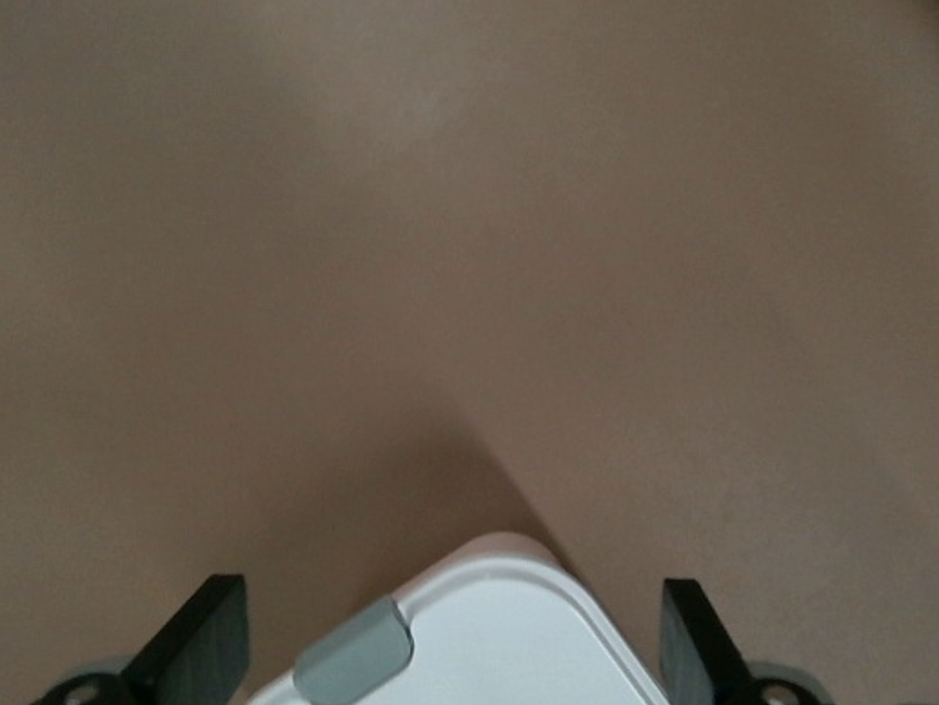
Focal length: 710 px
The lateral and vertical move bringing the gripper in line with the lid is 0.8 centimeters right and 12.1 centimeters down.
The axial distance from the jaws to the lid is 19.0 centimeters.
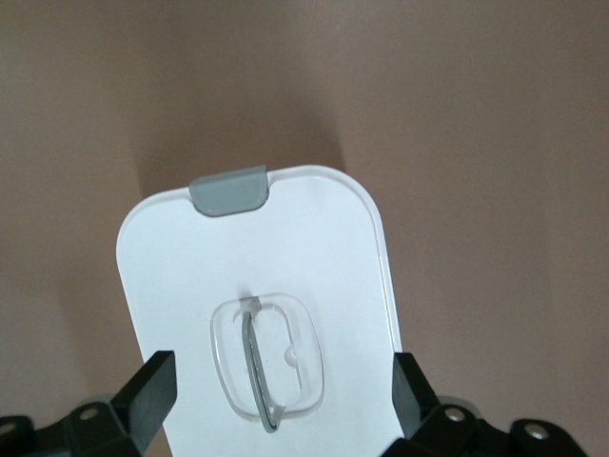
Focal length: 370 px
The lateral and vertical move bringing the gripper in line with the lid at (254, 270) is 3.5 centimeters left and 1.6 centimeters up.
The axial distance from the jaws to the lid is 15.4 centimeters.
